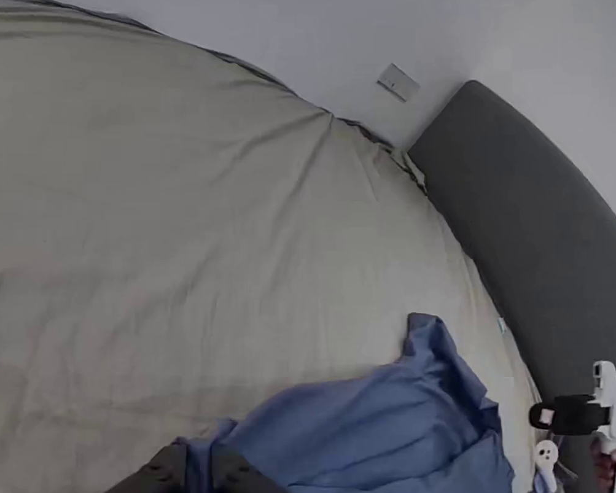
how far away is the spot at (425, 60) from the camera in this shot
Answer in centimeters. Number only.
125.5
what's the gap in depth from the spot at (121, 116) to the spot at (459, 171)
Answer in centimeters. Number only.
85.0
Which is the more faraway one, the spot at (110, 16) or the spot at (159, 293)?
spot at (110, 16)
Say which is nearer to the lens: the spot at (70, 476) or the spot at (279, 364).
spot at (70, 476)
